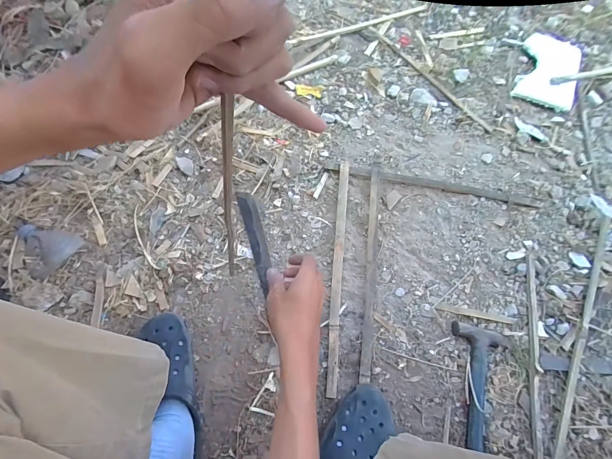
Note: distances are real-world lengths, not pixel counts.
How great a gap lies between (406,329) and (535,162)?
0.539 meters

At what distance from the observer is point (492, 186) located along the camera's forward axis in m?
0.792

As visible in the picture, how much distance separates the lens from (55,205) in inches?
27.91

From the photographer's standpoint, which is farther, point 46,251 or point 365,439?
point 46,251

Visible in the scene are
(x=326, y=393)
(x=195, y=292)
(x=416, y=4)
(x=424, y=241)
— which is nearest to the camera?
(x=326, y=393)

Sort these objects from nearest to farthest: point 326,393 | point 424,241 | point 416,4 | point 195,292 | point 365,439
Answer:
point 365,439 → point 326,393 → point 195,292 → point 424,241 → point 416,4

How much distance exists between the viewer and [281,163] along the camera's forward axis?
78.4 centimetres

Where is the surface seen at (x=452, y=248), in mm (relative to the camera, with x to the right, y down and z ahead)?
(319, 41, 730)

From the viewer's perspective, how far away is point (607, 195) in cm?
77.5

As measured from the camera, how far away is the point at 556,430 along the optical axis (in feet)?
1.950

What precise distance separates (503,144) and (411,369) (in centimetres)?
59.5

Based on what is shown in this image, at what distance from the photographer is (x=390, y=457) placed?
41.2 centimetres

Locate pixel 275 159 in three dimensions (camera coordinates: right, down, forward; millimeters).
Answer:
(-71, -164, 784)

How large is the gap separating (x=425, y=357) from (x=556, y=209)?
470 millimetres

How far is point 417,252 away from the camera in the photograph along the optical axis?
2.384 ft

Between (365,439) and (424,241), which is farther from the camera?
(424,241)

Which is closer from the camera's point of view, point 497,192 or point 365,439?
point 365,439

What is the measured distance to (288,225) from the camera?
2.435ft

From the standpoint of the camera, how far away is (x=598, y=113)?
0.883 metres

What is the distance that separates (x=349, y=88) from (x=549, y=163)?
529 millimetres

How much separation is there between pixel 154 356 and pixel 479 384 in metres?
0.546

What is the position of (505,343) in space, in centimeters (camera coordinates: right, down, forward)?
(38.4, 22.0, 64.5)

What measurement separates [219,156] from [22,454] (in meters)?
0.641
